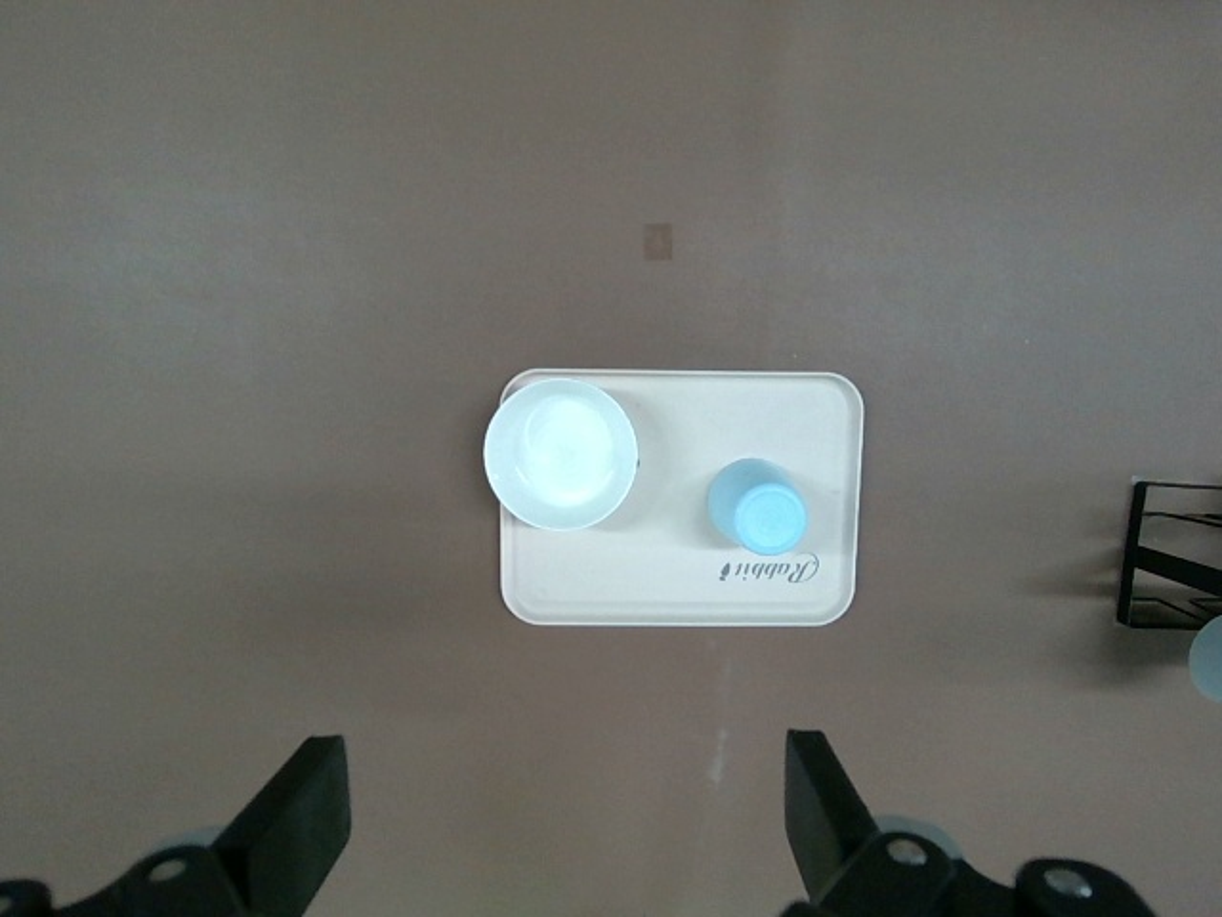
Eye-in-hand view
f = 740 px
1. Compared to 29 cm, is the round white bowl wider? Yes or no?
No
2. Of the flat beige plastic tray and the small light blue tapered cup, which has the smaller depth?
The small light blue tapered cup
